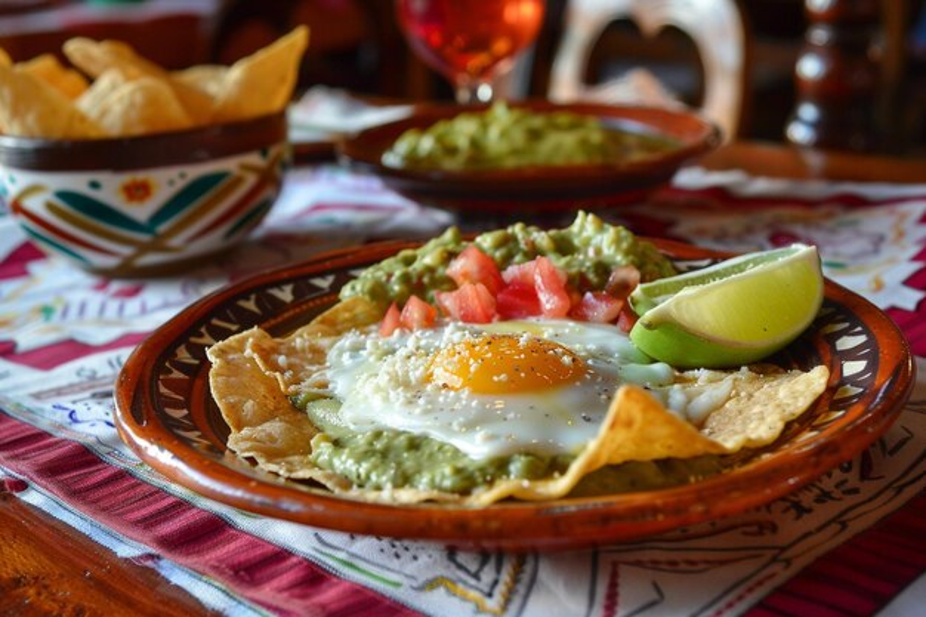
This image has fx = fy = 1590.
Which would measure longer end to end, the fried egg or the clay bowl of guacamole seen at (x=530, y=154)? Answer: The clay bowl of guacamole is bigger in reality.
Estimate depth: the lime wedge. I need it in inches. A rough figure will do. Answer: Its depth is about 21 inches.
So how far away from us is the clay bowl of guacamole seen at (x=530, y=154) in this picture? I need it in inches. A rough figure will do. Answer: About 31 inches from the camera.
